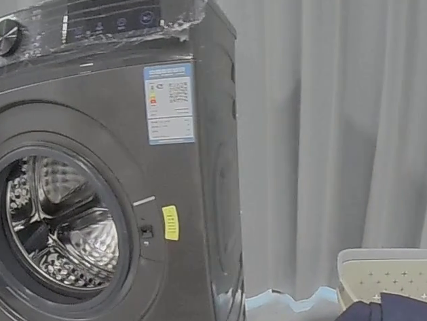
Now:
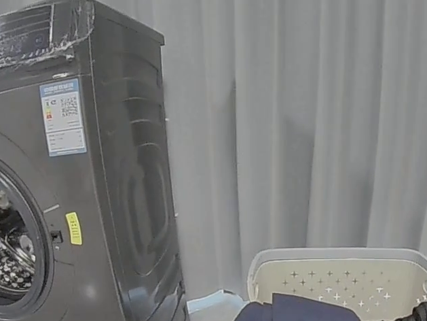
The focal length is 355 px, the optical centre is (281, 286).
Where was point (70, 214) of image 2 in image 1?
[167, 207]
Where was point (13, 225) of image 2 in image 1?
[66, 220]
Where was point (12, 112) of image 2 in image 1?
[106, 95]
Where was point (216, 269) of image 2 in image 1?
[267, 268]
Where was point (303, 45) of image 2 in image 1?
[366, 47]
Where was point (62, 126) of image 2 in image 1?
[168, 112]
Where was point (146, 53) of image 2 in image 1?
[227, 45]
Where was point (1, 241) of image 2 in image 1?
[50, 237]
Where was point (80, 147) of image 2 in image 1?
[188, 136]
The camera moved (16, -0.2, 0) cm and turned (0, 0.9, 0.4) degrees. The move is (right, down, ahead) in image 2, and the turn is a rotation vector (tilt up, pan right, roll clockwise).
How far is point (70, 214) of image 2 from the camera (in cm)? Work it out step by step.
In image 1: (167, 207)
Lens distortion: too large to triangulate
Depth by eye ≈ 51.9 cm
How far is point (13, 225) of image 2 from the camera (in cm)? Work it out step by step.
In image 1: (66, 220)
Lens distortion: too large to triangulate
Depth by eye ≈ 84.0 cm
